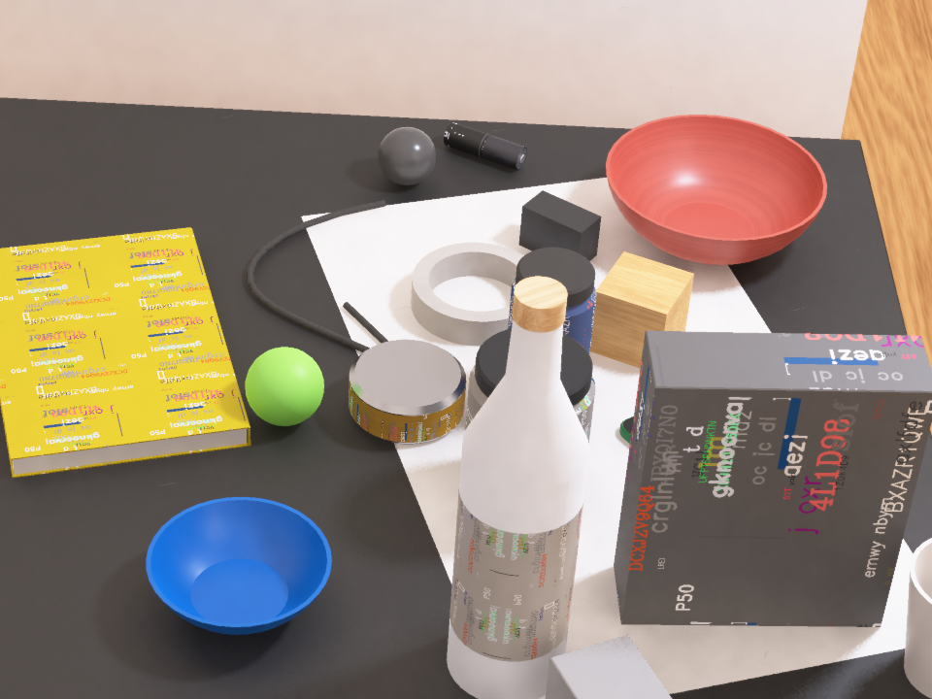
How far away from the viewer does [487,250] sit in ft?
5.686

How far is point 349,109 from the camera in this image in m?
2.058

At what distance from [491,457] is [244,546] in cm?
26.8

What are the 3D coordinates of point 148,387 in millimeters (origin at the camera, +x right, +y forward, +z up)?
(-230, 1591, -28)

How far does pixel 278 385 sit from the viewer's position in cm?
155.6

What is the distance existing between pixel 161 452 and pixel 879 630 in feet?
1.682

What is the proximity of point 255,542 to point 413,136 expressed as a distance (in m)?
0.459

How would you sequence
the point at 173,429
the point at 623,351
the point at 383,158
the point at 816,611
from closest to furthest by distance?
the point at 816,611, the point at 173,429, the point at 623,351, the point at 383,158

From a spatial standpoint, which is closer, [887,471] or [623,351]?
[887,471]

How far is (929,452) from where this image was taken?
1610 mm

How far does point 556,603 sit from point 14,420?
0.439 metres

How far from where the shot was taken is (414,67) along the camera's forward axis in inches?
79.87

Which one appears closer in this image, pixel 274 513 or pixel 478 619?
pixel 478 619

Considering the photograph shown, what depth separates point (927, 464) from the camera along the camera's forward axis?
63.00 inches

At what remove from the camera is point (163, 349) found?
5.336 ft

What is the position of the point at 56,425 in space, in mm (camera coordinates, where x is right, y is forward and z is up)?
(-289, 1554, -54)

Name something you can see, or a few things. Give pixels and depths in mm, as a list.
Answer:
- can (407, 391): 1577 mm
- ball (284, 386): 1556 mm

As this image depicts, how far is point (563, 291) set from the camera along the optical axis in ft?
4.065
